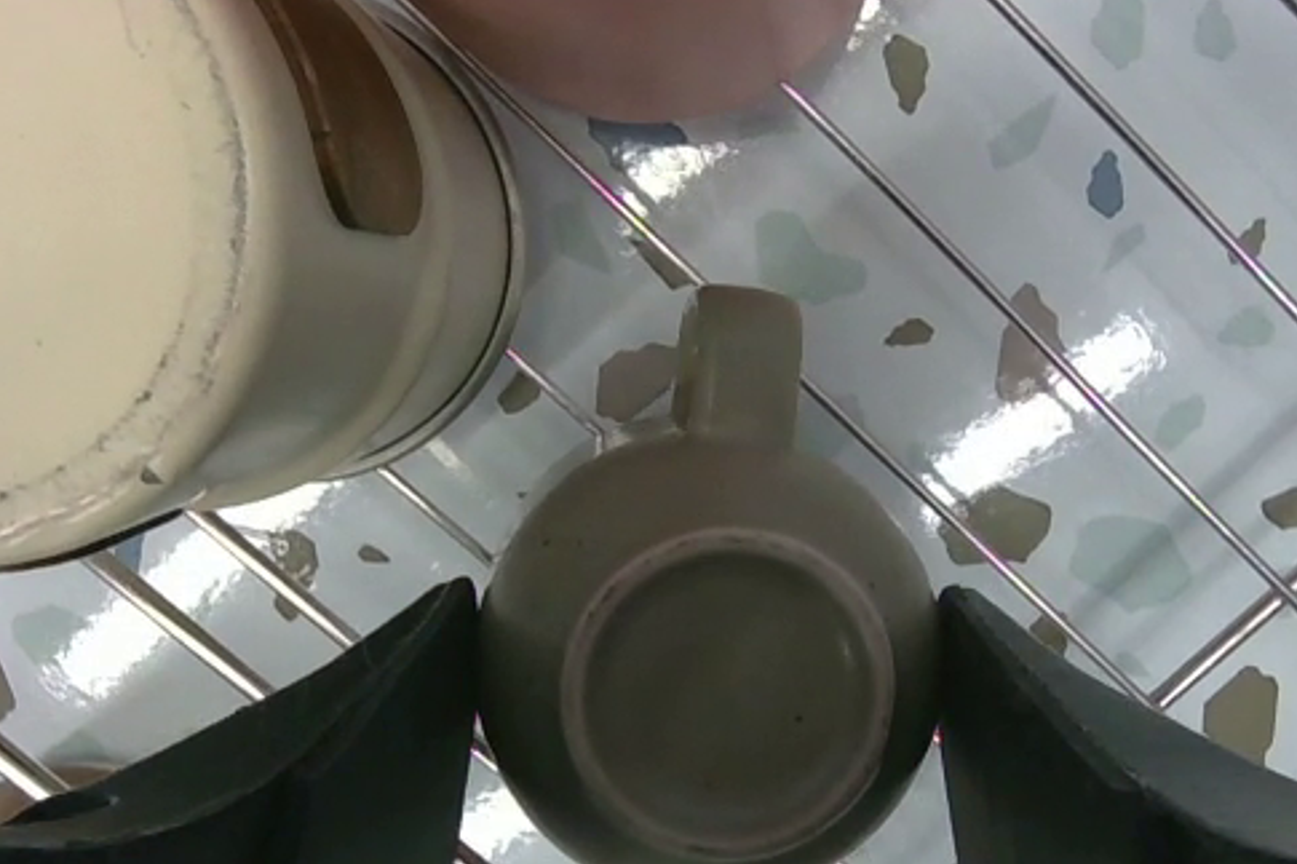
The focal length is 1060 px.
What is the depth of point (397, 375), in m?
0.129
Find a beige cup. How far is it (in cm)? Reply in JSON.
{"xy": [110, 183], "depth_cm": 8.4}
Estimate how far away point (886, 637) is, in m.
0.115
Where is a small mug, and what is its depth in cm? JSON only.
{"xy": [712, 758], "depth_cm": 11.3}
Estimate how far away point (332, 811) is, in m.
0.088
